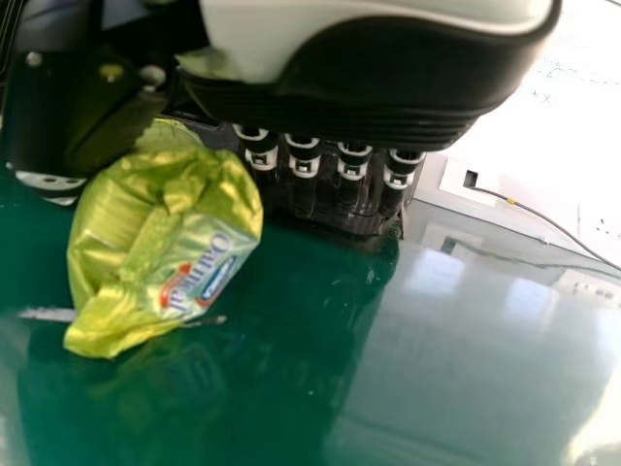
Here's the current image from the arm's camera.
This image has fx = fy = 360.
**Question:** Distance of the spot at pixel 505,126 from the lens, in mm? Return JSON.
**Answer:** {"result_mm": 648}

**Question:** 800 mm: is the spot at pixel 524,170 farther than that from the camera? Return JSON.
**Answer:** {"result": false}

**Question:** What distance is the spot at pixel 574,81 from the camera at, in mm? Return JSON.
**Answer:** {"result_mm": 559}

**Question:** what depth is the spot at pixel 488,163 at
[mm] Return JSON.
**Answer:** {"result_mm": 667}

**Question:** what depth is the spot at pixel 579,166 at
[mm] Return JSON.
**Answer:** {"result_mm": 584}

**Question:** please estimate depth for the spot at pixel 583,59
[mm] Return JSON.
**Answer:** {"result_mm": 538}

